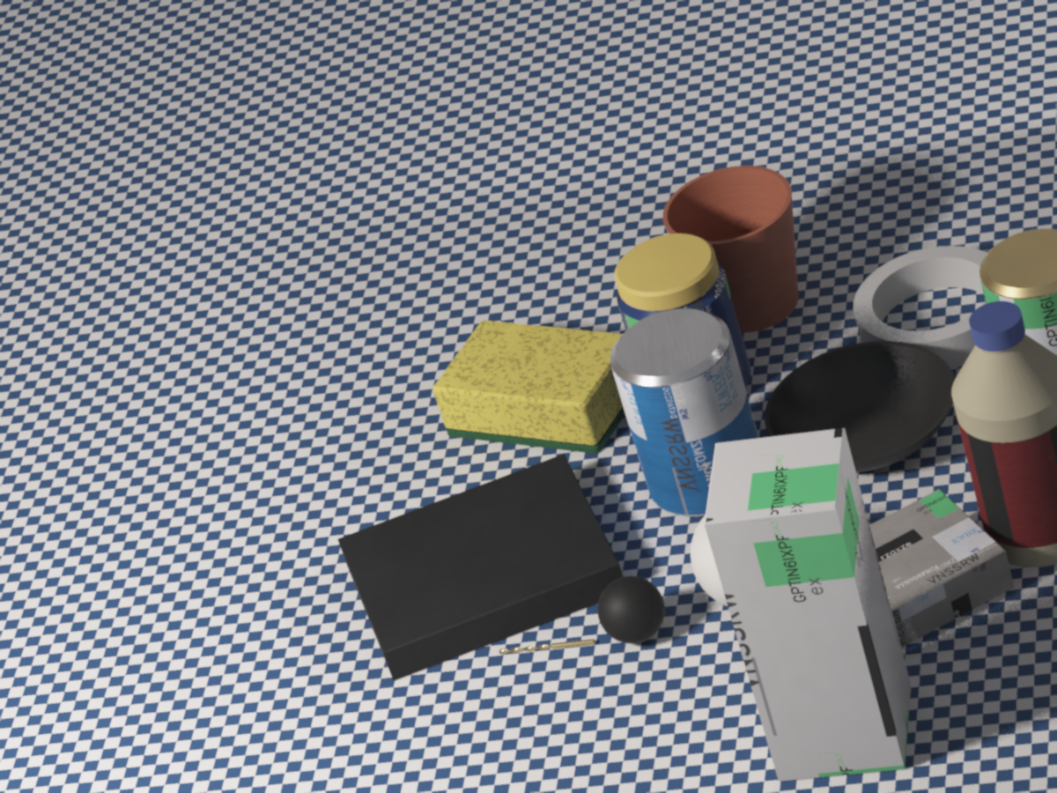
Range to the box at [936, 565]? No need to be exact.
2.3 m

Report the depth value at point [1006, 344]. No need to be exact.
2.3 m

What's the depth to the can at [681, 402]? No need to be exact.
2.4 m

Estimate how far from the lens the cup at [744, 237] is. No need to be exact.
2.6 m

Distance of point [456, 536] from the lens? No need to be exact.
2.5 m

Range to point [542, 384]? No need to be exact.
2.6 m

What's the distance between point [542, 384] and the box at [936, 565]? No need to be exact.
0.3 m

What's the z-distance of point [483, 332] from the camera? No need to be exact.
2.6 m

